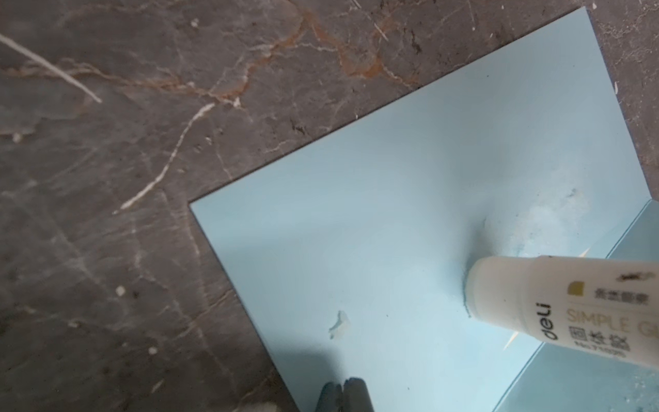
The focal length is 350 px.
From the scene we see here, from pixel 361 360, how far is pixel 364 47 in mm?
94

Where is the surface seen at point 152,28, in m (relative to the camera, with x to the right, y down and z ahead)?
(-0.044, -0.042, 0.089)

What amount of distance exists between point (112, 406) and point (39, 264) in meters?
0.03

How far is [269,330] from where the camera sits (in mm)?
92

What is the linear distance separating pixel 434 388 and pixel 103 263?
102 mm

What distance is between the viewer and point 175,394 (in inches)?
3.23

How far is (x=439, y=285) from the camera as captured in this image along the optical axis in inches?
4.65

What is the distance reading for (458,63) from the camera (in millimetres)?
135

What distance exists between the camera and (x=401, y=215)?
11.4cm

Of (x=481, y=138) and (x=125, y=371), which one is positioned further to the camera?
(x=481, y=138)

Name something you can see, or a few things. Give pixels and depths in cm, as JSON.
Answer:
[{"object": "bench", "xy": [63, 236], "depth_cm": 7.7}]

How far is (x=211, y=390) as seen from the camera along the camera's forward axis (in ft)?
0.28

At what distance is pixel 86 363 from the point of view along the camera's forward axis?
7.6 centimetres

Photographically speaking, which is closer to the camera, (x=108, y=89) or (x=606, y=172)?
(x=108, y=89)

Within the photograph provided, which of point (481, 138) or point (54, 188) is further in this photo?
point (481, 138)

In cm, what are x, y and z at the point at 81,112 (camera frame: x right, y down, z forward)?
(-5.6, -2.0, 8.0)

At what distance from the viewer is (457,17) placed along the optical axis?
0.452 ft
